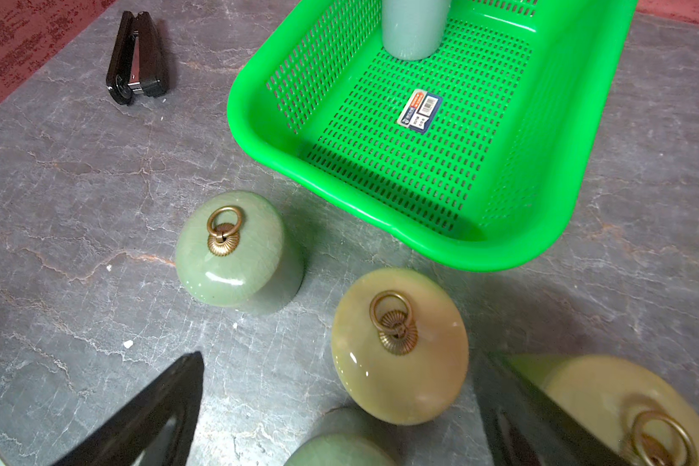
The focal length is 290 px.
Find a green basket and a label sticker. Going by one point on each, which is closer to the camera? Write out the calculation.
Green basket: at (470, 188), depth ~ 28.9 cm
Label sticker: at (421, 107), depth ~ 33.2 cm
Compare the depths: 28.9 < 33.2
Answer: green basket
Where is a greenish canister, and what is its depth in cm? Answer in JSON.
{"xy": [238, 254], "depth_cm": 19.1}
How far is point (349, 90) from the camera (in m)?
0.35
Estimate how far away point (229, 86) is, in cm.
38.3
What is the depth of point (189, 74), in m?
0.40
